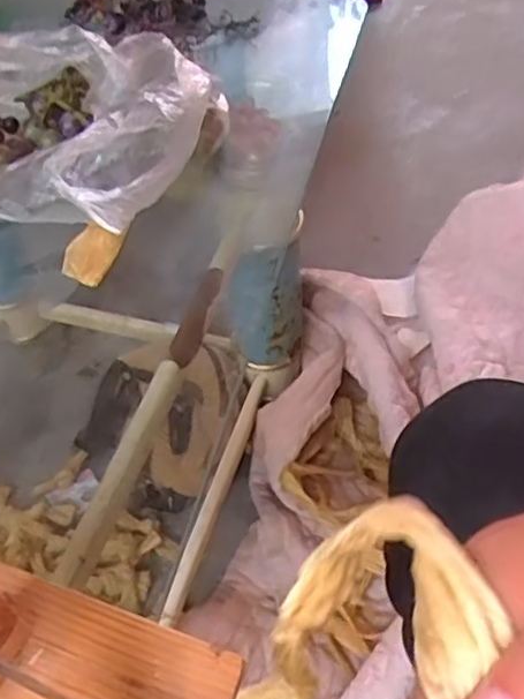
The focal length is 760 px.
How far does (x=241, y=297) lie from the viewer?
0.760 m

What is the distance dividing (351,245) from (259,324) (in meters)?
0.445

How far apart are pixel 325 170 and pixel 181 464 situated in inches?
23.40

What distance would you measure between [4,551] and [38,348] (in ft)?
0.956

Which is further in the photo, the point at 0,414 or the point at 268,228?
the point at 0,414

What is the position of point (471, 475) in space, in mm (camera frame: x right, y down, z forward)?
(118, 71, 429)

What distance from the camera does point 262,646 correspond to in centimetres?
72.3

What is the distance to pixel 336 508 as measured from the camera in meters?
0.815

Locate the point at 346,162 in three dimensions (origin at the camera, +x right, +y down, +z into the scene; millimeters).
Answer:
(136, -305, 1244)

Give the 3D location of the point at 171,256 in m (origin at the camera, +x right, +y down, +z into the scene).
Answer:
(-0.105, -0.107, 0.873)

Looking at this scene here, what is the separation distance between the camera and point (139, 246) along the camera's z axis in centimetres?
86.9

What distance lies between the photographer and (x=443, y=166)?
1.308 meters

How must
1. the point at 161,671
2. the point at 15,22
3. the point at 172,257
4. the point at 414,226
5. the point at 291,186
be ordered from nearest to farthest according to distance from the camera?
the point at 161,671
the point at 291,186
the point at 15,22
the point at 172,257
the point at 414,226

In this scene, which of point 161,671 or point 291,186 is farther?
point 291,186

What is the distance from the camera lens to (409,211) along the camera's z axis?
4.099 ft

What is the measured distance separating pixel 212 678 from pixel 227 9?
0.571 metres

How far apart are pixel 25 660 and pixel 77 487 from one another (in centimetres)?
61.3

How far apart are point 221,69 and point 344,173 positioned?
0.580 m

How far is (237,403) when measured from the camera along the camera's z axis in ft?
2.652

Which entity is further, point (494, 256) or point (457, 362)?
point (494, 256)

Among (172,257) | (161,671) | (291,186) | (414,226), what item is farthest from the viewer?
(414,226)

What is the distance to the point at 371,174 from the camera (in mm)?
1250

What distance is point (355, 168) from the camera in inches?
49.00
